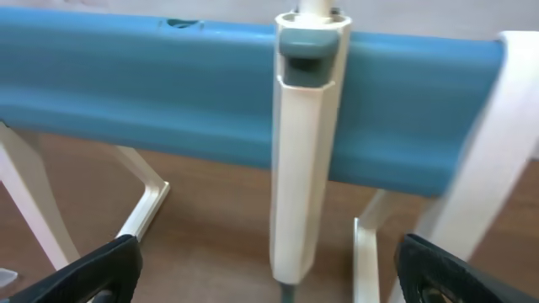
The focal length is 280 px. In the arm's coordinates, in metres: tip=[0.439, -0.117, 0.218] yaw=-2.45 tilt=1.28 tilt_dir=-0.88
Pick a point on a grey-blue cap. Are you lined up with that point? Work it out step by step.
Grey-blue cap: pixel (308, 71)
Where the gripper would land, going straight down: below the image
Error right in the image ≈ 0.013 m
Error up in the image ≈ 0.040 m
Image right, in the arm's axes = (cos(yaw), sin(yaw)) = (cos(-2.45), sin(-2.45)) = (-0.770, -0.638)
Image up, in the arm's axes = (-sin(yaw), cos(yaw)) = (0.638, -0.770)
Move = error right * image right + error up * image up = 0.013 * (-0.770, -0.638) + 0.040 * (0.638, -0.770) = (0.016, -0.039) m
Target = tip + move = (0.439, -0.117) + (0.016, -0.039) = (0.455, -0.156) m
Distance to move = sqrt(0.016^2 + (-0.039)^2) = 0.042 m
Lined up (within 0.02 m)? 0.042 >= 0.02, so no
